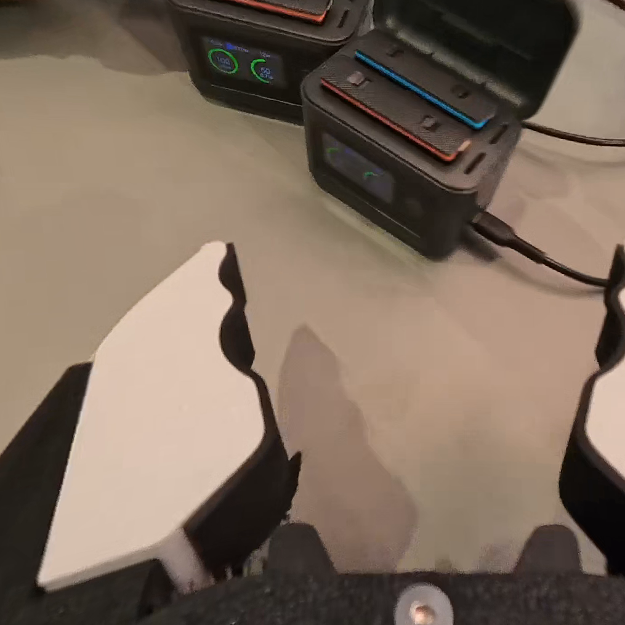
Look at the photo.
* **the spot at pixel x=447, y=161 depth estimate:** 0.16 m
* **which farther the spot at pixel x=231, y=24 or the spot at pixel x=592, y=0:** The spot at pixel x=592, y=0
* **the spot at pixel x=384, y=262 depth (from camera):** 0.20 m
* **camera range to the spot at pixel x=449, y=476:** 0.17 m
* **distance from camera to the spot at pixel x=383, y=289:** 0.20 m
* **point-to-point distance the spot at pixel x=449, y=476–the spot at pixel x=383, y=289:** 0.07 m
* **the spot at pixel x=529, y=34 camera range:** 0.15 m
